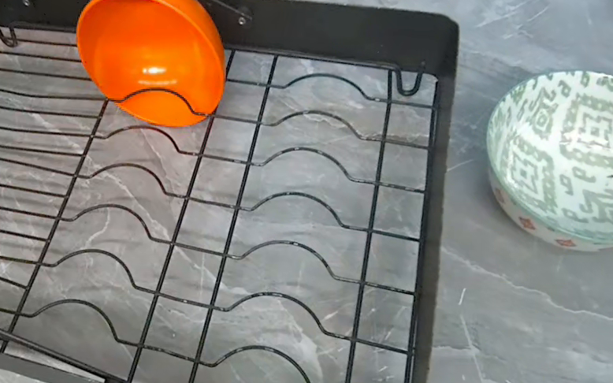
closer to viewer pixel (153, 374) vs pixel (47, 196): pixel (153, 374)
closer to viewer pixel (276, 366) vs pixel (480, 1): pixel (276, 366)
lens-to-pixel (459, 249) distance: 0.383 meters
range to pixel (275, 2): 0.407 meters
